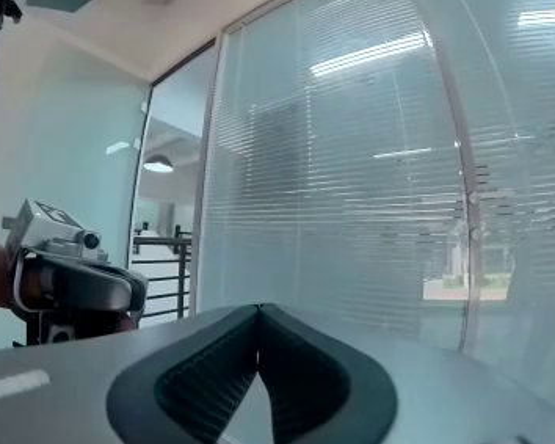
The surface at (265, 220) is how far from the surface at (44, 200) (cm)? 152.3 centimeters
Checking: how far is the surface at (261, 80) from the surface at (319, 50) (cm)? 31.6 centimeters
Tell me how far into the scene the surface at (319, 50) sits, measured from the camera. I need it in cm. 86.3 centimeters
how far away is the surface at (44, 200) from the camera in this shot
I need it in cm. 117.0 centimeters
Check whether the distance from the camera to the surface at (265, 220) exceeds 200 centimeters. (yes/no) No
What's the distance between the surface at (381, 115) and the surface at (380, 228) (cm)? 38.2 centimeters
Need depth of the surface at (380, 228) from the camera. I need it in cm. 71.4 centimeters
